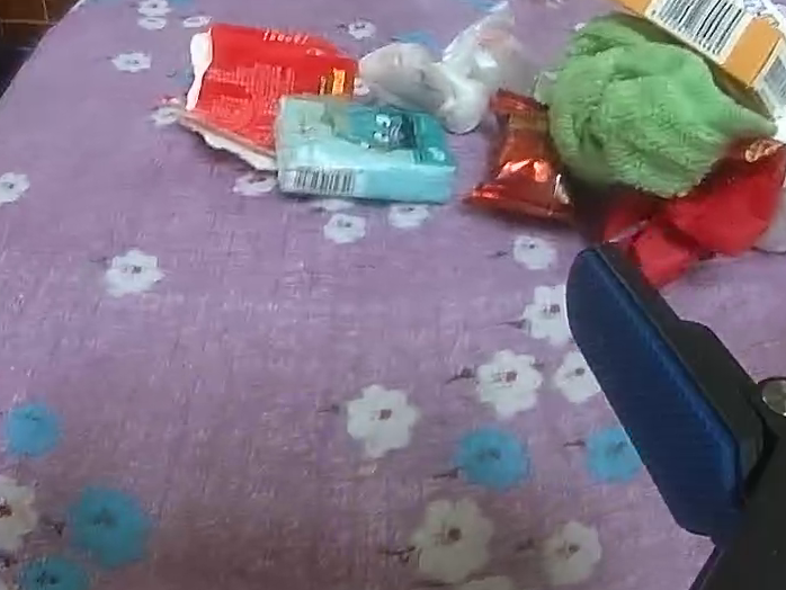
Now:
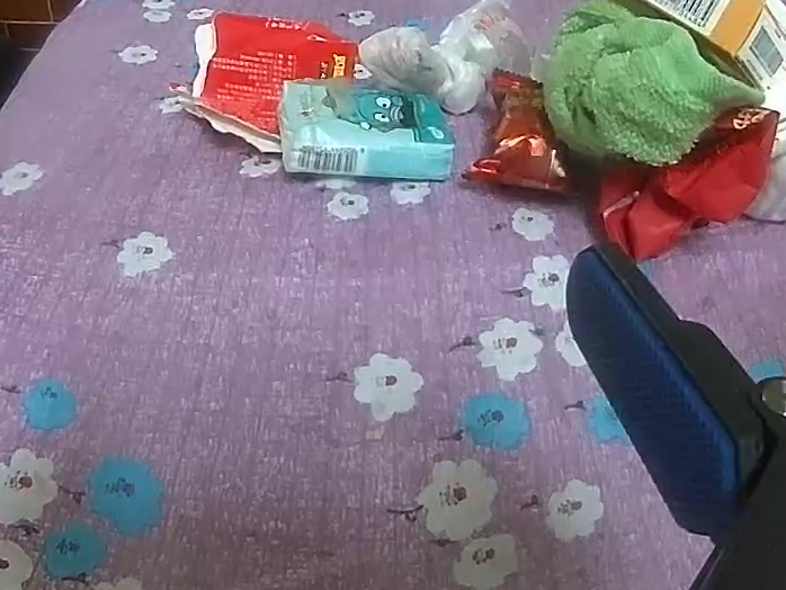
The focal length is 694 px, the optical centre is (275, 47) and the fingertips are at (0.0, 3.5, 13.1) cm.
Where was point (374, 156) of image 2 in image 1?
[372, 177]
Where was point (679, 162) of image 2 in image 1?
[689, 194]
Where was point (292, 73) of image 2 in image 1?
[289, 87]
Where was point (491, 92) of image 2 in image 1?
[494, 113]
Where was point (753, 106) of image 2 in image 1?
[766, 138]
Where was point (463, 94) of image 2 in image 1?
[465, 113]
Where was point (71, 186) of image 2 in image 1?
[59, 199]
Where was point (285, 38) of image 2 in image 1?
[283, 51]
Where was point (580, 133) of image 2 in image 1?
[587, 160]
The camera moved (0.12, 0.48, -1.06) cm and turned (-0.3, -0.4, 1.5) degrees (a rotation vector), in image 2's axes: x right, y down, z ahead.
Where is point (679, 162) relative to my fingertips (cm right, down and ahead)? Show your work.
Same point in image 1: (689, 194)
Lens distortion: too large to triangulate
Depth ≈ 22.6 cm
Right of the camera ≈ 15.2 cm
Down from the camera ≈ 4.3 cm
Offset = (right, down, depth) - fingertips = (15.2, 4.3, 22.6) - (0.0, 3.5, 13.1) = (15.2, 0.8, 9.5) cm
Is that point where the fingertips would close? no
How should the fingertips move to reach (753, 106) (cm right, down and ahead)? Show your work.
Same point in image 1: (766, 138)
Lens distortion: too large to triangulate
Depth ≈ 21.0 cm
Right of the camera ≈ 17.6 cm
Down from the camera ≈ 2.2 cm
Offset = (right, down, depth) - fingertips = (17.6, 2.2, 21.0) - (0.0, 3.5, 13.1) = (17.6, -1.3, 7.9) cm
Is that point where the fingertips would close? no
